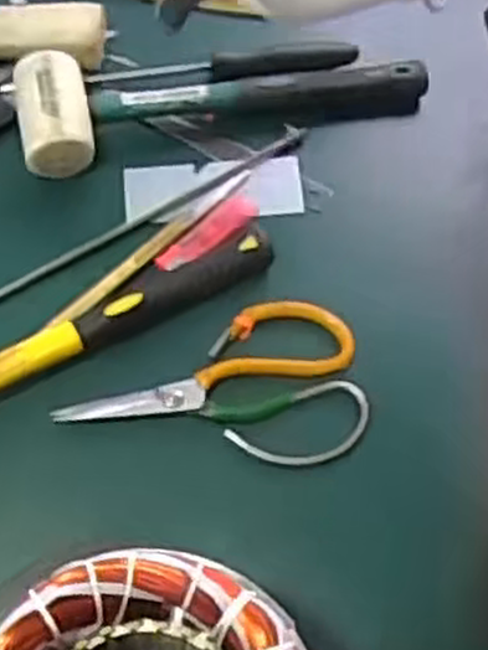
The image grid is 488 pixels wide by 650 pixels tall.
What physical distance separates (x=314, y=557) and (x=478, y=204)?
0.271 m

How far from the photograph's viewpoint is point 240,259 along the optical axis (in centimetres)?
62.2

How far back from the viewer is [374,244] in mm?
657

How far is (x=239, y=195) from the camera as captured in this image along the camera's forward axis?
656 millimetres

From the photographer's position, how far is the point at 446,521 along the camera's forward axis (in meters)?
0.595

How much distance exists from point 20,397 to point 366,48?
0.351 metres

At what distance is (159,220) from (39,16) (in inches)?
6.82

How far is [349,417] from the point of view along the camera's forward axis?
1.977 ft

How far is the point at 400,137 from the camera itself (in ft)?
2.308

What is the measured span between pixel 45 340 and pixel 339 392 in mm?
184

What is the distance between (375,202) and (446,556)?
24.0 centimetres

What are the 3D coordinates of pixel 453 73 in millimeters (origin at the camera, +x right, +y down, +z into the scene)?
(149, -180, 714)

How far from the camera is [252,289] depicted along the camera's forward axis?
619 mm

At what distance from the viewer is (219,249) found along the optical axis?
0.634 metres

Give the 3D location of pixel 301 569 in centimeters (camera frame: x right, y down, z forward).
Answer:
(3.3, 14.5, 57.8)

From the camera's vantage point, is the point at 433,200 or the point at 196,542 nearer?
the point at 196,542

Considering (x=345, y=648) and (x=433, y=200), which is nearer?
(x=345, y=648)

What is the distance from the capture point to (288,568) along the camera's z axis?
577mm

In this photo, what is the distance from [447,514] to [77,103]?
351 millimetres

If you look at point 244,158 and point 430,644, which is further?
point 244,158

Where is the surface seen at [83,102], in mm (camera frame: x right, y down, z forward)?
(-107, -148, 639)
